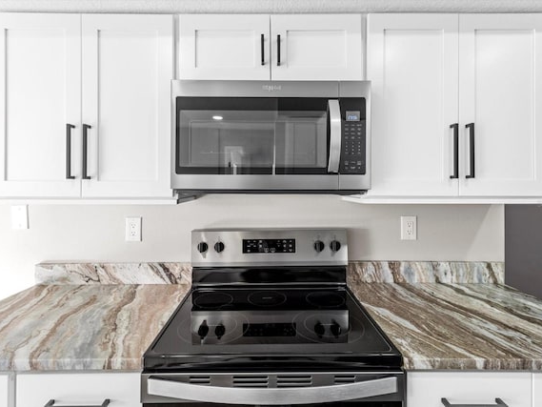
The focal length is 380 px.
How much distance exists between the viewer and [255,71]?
1508 millimetres

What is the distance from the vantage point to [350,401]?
1100 mm

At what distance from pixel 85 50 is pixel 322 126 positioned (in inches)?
38.1

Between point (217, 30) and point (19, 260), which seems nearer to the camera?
point (217, 30)

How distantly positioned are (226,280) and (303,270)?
360 millimetres

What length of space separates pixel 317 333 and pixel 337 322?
126 millimetres

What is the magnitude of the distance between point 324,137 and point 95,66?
93 cm

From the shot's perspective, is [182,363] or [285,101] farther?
[285,101]

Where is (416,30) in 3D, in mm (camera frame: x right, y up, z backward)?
(570, 679, -1509)

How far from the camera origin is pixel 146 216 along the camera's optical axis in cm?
186

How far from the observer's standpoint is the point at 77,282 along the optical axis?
71.3 inches

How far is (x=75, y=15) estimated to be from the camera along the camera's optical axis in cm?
150

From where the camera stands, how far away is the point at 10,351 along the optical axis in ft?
3.68

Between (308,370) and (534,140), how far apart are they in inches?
48.8

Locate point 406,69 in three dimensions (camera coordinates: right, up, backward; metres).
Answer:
(0.53, 0.53, -1.51)

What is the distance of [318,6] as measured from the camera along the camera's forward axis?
1511mm

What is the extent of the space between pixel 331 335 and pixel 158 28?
4.30 feet

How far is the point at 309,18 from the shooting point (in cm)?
150

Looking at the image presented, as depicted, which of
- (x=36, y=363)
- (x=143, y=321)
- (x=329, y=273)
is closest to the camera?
(x=36, y=363)

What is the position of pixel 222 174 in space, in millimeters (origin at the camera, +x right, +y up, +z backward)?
(-186, 109, -1472)

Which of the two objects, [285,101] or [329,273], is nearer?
[285,101]

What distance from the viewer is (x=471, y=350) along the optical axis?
1142 millimetres

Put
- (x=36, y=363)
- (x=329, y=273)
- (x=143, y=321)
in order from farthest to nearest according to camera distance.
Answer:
(x=329, y=273)
(x=143, y=321)
(x=36, y=363)
